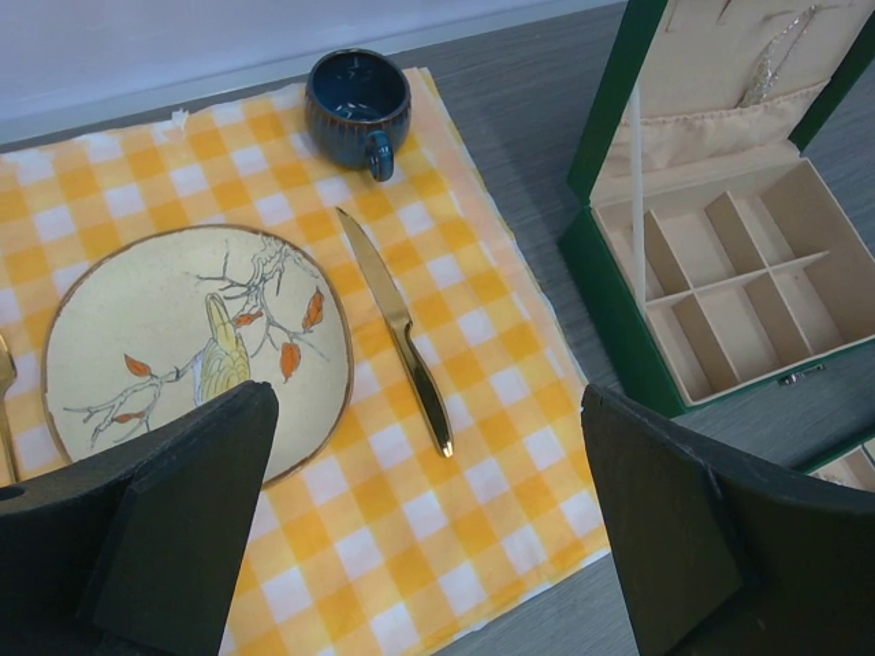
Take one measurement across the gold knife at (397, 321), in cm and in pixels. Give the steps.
True size: about 20.0 cm
Edges: (354, 217), (452, 451)
Size in pixels = sqrt((452 - 354)^2 + (451 - 217)^2) = 254 px
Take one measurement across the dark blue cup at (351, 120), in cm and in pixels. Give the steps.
True size: about 9.2 cm
Edges: (336, 163), (377, 53)
Size in pixels = sqrt((377 - 336)^2 + (163 - 53)^2) = 117 px
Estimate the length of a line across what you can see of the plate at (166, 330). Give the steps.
True size: about 19.4 cm
Edges: (50, 332), (352, 366)
Size in pixels = sqrt((352 - 50)^2 + (366 - 332)^2) = 304 px
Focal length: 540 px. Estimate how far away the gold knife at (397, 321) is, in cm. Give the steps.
Distance from the camera = focal length * true size / size in pixels = 540 * 20.0 / 254 = 42.5 cm
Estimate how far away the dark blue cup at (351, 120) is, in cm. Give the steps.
Distance from the camera = focal length * true size / size in pixels = 540 * 9.2 / 117 = 42.5 cm
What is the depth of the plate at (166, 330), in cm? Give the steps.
Distance from the camera = focal length * true size / size in pixels = 540 * 19.4 / 304 = 34.5 cm
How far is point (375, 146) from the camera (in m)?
0.404
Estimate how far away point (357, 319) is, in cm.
40.5
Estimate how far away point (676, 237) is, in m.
0.483
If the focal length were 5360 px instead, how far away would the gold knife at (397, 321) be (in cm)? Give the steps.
Distance from the camera = focal length * true size / size in pixels = 5360 * 20.0 / 254 = 422.0 cm
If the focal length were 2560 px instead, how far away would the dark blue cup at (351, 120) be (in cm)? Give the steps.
Distance from the camera = focal length * true size / size in pixels = 2560 * 9.2 / 117 = 201.3 cm
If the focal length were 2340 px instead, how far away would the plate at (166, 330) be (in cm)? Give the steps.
Distance from the camera = focal length * true size / size in pixels = 2340 * 19.4 / 304 = 149.3 cm
